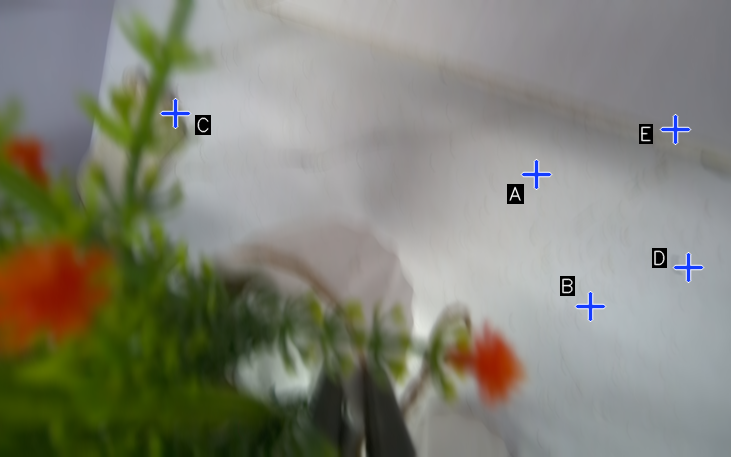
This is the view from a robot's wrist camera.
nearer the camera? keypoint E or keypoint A keypoint E
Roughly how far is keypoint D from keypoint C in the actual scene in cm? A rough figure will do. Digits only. 49
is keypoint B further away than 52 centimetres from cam No.
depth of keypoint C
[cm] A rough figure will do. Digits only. 34
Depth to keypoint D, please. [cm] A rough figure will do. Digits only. 20
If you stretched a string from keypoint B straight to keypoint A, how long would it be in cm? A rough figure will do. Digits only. 10
